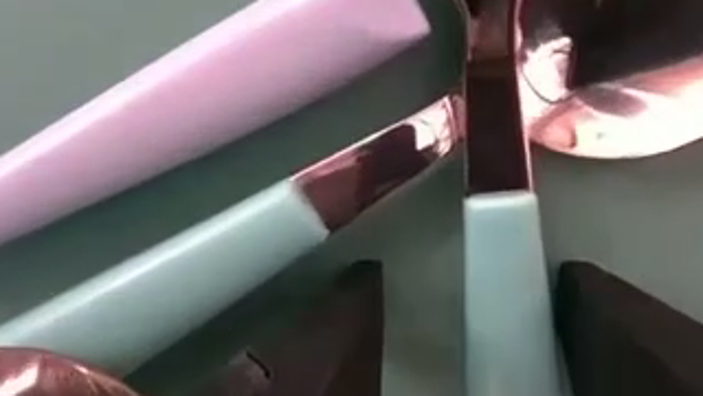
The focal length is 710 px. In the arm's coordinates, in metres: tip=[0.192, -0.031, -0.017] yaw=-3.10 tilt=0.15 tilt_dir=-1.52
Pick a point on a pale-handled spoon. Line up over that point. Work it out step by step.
Pale-handled spoon: pixel (284, 51)
Going straight down, the gripper lands at: (476, 291)
Offset right in the image ≈ -0.026 m
Offset up in the image ≈ 0.036 m
Image right, in the arm's axes = (cos(yaw), sin(yaw)) = (cos(-3.10), sin(-3.10)) = (-0.999, -0.042)
Image up, in the arm's axes = (-sin(yaw), cos(yaw)) = (0.042, -0.999)
Move = offset right × image right + offset up × image up = -0.026 × (-0.999, -0.042) + 0.036 × (0.042, -0.999) = (0.027, -0.035) m
Goal = tip + move = (0.192, -0.031) + (0.027, -0.035) = (0.219, -0.066) m
Length of the move = √(0.027² + (-0.035)²) = 0.044 m
Already lined up (within 0.02 m)? 0.044 ≥ 0.02, so no
